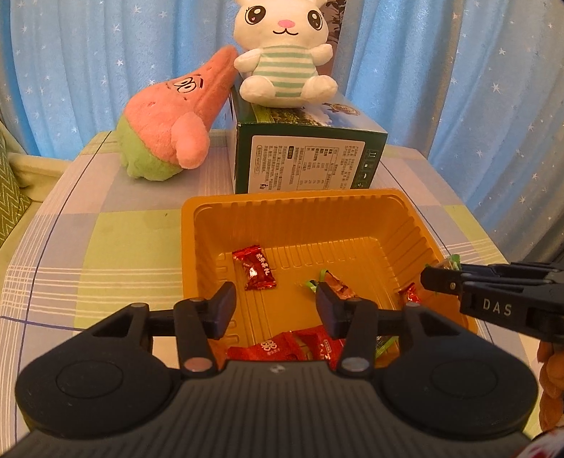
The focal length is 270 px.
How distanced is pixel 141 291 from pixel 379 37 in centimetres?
69.7

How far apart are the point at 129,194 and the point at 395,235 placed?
1.224 ft

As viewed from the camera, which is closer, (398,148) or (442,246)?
(442,246)

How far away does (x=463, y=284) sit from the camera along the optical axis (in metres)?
0.13

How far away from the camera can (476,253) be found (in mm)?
375

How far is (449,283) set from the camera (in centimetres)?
16.1

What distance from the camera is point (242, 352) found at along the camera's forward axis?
212 mm

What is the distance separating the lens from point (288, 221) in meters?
0.30

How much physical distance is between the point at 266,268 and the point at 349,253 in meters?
0.11

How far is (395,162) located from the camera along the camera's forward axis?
536mm

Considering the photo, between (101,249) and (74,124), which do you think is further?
(74,124)

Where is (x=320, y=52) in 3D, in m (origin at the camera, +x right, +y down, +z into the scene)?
(0.048, -0.214, 0.275)

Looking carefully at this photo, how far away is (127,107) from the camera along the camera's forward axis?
0.32m

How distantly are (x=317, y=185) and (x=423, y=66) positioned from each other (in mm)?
455

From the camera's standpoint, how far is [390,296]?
294 mm

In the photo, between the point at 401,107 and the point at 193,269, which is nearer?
the point at 193,269

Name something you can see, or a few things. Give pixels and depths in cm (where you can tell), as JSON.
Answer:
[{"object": "orange plastic tray", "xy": [295, 214], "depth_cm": 29.3}, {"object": "red candy", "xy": [254, 272], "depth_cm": 27.4}, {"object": "dark green box", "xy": [306, 153], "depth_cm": 32.3}, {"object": "green-ended orange candy", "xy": [341, 287]}, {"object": "white bunny plush", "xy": [284, 53], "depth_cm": 26.2}]

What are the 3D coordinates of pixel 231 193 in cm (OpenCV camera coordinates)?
(-7.3, -5.1, 38.4)
